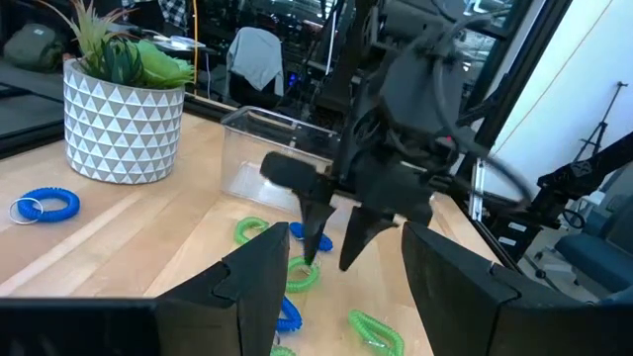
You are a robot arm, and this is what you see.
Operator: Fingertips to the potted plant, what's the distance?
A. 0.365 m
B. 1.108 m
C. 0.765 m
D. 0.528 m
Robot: A
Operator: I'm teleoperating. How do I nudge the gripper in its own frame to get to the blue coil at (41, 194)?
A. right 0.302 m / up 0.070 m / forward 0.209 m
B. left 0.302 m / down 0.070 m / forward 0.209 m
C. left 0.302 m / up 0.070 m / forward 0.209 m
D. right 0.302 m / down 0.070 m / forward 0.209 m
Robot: B
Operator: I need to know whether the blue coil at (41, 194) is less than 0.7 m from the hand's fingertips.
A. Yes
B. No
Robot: A
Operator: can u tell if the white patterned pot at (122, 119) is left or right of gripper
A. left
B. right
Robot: A
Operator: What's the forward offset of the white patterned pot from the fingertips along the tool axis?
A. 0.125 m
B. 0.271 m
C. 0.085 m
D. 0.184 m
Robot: B
